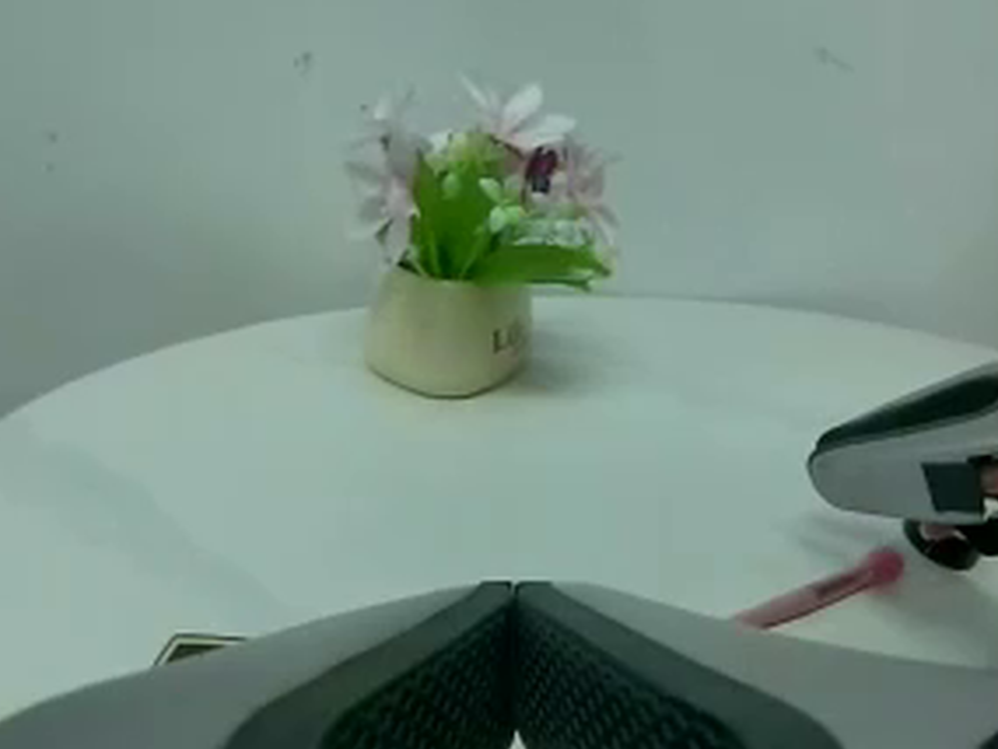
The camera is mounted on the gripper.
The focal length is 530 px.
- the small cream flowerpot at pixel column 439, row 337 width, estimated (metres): 0.070
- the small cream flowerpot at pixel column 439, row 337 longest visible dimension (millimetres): 103
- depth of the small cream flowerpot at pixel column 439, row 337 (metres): 0.326
